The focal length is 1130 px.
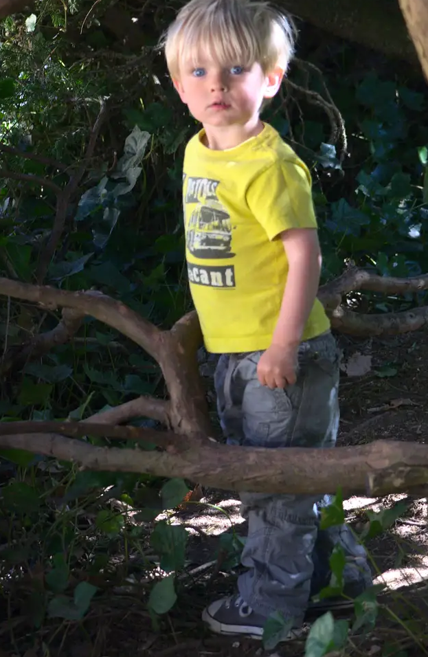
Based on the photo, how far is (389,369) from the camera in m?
4.37

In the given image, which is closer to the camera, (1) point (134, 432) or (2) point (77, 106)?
(1) point (134, 432)

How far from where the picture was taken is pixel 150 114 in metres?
4.38

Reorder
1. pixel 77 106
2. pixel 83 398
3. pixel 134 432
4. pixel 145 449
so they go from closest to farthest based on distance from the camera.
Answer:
pixel 134 432, pixel 145 449, pixel 83 398, pixel 77 106

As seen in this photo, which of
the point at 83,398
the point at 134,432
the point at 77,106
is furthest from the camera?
the point at 77,106

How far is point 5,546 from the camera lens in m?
2.74

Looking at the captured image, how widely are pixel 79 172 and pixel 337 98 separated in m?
1.73

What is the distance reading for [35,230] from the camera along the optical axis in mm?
4269

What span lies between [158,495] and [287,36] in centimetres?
119

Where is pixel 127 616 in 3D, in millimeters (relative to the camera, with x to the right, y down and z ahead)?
(-207, 688, 2729)

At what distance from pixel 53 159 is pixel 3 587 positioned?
6.88 ft

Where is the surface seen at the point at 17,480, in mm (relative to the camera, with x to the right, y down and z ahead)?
(-502, 388, 2898)

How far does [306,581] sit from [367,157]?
3013mm

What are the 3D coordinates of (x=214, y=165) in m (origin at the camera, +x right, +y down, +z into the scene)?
(0.00, -0.39, 2.66)

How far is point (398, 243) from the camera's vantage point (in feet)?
15.5

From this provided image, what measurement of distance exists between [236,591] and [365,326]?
2.48 ft

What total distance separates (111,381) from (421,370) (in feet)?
4.24

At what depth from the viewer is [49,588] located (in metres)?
2.72

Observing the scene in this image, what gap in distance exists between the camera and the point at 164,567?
2.50 m

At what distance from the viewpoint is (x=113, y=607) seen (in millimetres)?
2745

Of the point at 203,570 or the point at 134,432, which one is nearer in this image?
the point at 134,432

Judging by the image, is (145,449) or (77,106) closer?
(145,449)

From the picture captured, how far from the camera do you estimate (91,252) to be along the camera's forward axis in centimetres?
410
